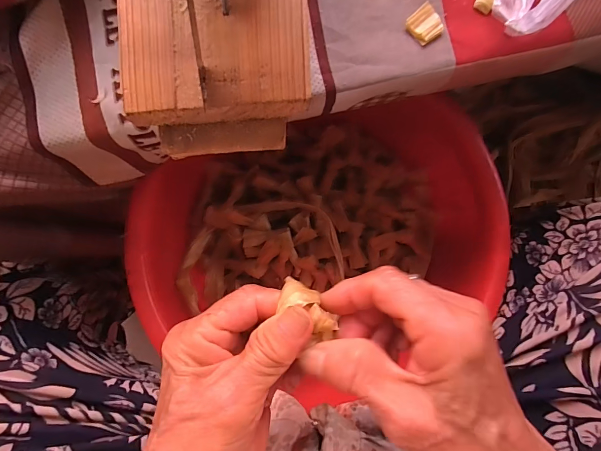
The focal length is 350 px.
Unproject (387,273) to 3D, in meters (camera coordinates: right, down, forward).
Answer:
(0.041, 0.023, 0.167)

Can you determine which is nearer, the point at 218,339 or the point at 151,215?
the point at 218,339

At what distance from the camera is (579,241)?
26.5 cm

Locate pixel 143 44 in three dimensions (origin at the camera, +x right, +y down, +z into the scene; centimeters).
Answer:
(-7.2, -8.3, 16.3)

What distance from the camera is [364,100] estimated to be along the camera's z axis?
23.2cm

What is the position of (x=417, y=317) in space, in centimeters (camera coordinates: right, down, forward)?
(5.0, 4.0, 15.0)

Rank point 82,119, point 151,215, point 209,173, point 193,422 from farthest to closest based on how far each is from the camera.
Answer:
point 209,173 > point 151,215 > point 82,119 > point 193,422

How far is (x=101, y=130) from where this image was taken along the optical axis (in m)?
0.201

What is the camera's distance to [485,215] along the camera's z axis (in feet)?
1.043

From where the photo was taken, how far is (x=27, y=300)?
279 mm

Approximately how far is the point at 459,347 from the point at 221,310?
0.109m

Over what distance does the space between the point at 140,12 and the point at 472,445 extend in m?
0.234

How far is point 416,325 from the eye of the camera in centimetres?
15.0

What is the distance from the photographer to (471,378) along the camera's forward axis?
14.1 centimetres

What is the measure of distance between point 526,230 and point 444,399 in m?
0.247

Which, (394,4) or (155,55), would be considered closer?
(155,55)

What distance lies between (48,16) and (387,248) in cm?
34.2

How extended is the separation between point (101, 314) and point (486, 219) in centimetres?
37.0

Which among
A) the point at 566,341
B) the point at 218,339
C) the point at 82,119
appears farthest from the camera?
the point at 566,341

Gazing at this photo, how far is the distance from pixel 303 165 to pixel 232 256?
0.135m

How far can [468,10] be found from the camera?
0.216 meters

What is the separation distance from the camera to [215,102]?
0.544 ft

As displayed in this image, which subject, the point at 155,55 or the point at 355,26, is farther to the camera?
the point at 355,26
